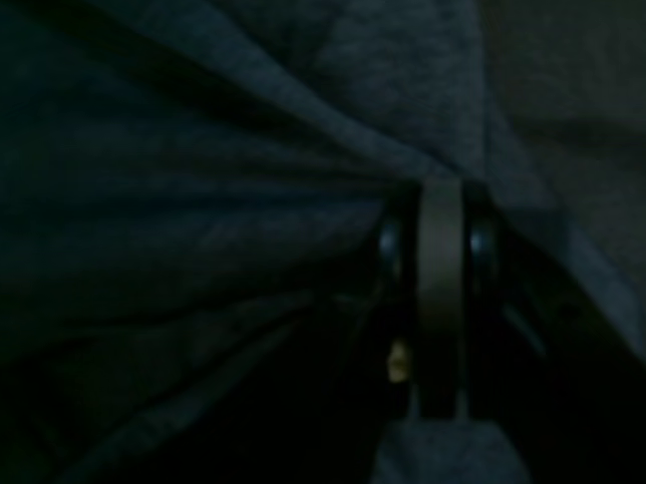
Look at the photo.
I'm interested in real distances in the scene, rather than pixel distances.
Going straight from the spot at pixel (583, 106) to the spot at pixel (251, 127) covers 8.9 centimetres.
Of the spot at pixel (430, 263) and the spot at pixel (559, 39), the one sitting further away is the spot at pixel (559, 39).
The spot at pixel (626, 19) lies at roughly 13.6 centimetres from the camera.
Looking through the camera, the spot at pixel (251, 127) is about 15.2 centimetres away.
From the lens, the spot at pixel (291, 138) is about 15.0 centimetres away.
